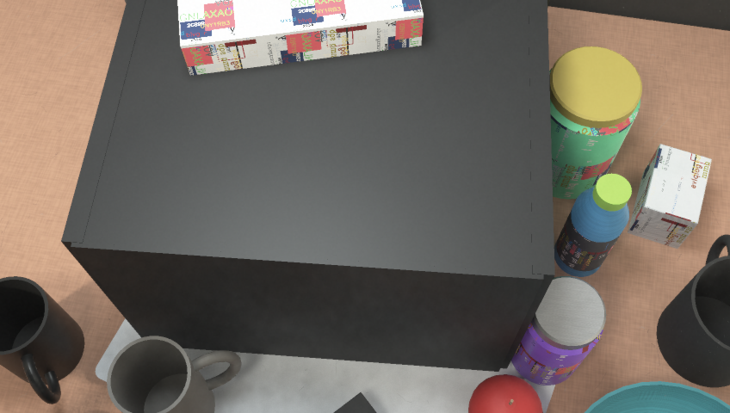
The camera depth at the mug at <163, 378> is 76.3 cm.
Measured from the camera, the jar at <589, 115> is 71.8 cm away.
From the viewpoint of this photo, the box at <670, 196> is 78.1 cm away.
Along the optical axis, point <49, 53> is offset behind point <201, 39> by 33.5 cm.
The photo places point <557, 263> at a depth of 81.5 cm.
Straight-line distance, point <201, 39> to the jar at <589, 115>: 34.1 cm.
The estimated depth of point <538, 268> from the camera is 56.2 cm.
